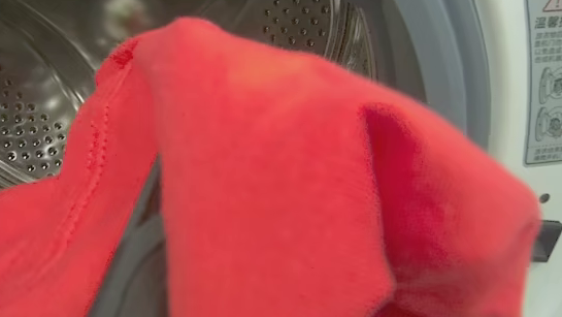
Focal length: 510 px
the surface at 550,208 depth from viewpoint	0.259 m
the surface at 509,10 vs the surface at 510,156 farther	the surface at 510,156
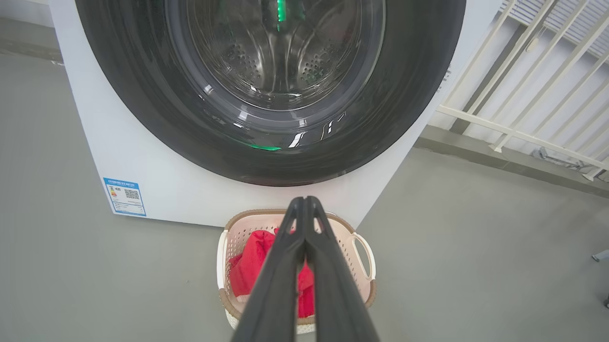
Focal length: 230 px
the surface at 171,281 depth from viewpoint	0.457 m
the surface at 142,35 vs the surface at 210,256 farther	the surface at 210,256
